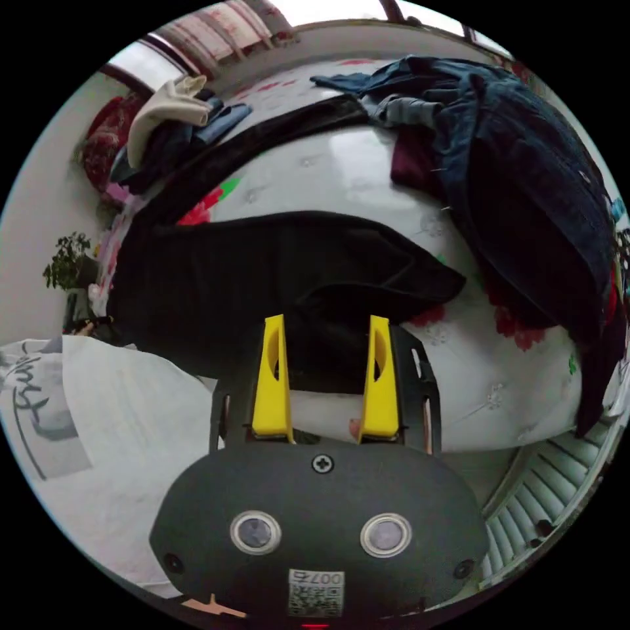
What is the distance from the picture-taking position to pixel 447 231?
0.583ft

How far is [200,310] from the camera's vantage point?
256 millimetres

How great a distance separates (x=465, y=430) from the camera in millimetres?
147

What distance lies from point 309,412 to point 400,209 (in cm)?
27.6

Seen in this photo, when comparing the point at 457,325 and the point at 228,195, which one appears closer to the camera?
the point at 457,325

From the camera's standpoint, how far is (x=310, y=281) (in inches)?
8.49

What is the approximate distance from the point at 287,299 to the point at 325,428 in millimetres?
162

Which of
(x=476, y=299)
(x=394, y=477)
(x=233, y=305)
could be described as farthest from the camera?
(x=233, y=305)

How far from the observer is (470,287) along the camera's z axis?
0.166 meters

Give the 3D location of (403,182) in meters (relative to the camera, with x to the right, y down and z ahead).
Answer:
(0.117, -0.190, 0.191)

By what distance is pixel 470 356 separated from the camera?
158 millimetres

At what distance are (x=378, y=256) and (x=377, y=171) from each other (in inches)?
5.87

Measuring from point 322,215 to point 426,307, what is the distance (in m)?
0.167

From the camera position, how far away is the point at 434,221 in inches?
7.19

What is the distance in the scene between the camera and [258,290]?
0.763ft

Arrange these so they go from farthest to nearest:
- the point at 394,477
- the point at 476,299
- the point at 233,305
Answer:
the point at 233,305
the point at 476,299
the point at 394,477

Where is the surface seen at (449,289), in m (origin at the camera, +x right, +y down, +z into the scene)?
(0.141, -0.035, 0.166)

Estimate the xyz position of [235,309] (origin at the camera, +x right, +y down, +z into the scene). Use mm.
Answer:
(-113, -18, 239)

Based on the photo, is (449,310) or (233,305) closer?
(449,310)

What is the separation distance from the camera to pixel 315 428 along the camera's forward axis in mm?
201

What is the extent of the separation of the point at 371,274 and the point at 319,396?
149mm
